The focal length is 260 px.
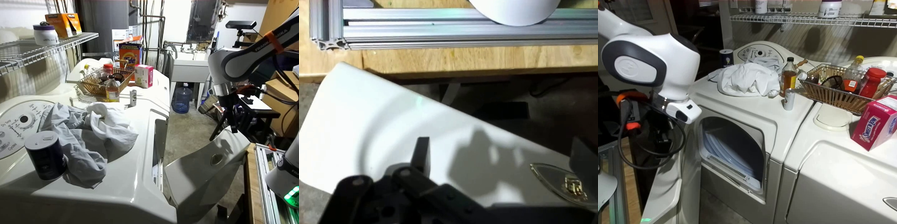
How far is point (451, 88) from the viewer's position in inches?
45.67

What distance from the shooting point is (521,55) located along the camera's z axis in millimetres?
381

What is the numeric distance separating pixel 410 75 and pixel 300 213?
95.4 centimetres

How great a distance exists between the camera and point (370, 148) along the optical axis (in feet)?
0.815

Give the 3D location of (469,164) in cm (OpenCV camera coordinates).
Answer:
(2.1, 5.3, 26.3)

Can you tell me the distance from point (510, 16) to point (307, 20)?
0.860ft

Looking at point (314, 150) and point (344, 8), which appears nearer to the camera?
point (314, 150)

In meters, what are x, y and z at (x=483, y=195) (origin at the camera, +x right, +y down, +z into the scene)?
(0.034, 0.080, 0.251)

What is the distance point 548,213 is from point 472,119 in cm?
20.1

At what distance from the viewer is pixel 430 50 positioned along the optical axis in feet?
1.190

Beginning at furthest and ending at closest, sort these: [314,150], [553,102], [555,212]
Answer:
[553,102], [314,150], [555,212]

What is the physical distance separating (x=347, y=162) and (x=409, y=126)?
0.221ft

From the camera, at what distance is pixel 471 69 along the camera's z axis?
370 millimetres

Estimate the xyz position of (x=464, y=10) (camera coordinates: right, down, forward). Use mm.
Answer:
(21, -133, 344)

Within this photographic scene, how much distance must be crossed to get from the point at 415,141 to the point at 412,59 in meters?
0.141

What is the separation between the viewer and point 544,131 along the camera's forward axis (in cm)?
120.4

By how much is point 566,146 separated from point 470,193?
1098 millimetres

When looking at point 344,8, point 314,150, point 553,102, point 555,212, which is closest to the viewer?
point 555,212

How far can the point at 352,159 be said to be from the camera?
0.240 metres

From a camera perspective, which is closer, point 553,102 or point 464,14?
point 464,14

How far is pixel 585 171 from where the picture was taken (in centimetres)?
14.4

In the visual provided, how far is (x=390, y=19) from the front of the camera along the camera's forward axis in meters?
0.331

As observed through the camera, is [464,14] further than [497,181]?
Yes
